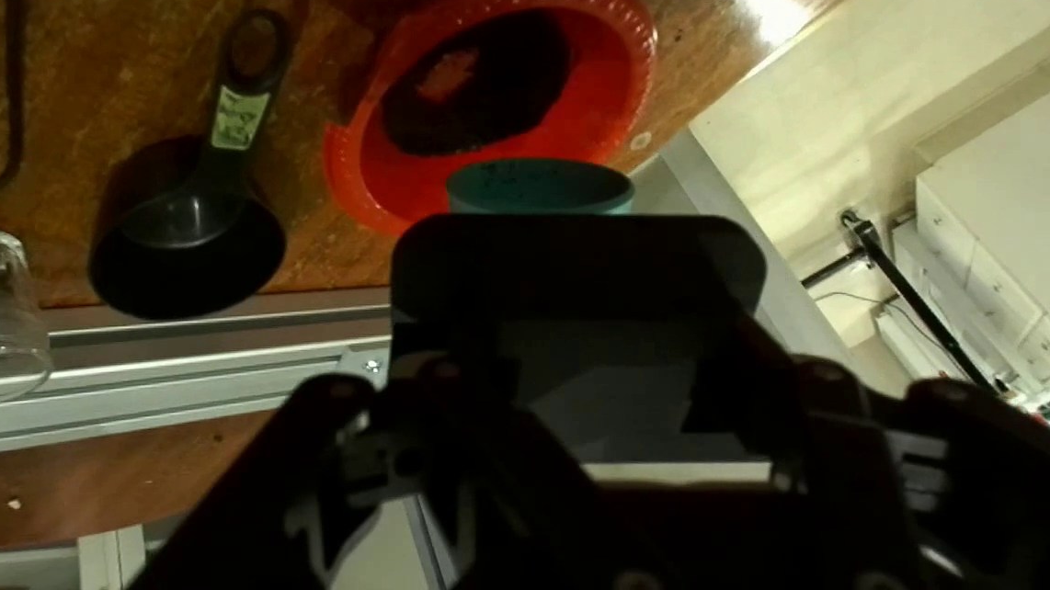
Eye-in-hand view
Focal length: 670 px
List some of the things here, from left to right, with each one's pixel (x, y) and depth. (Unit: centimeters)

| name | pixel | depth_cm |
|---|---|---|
| black measuring scoop | [183, 230] | 32.4 |
| white drawer cabinet | [949, 239] | 270.4 |
| white drawer cabinet | [951, 301] | 313.3 |
| white drawer cabinet | [1002, 300] | 260.9 |

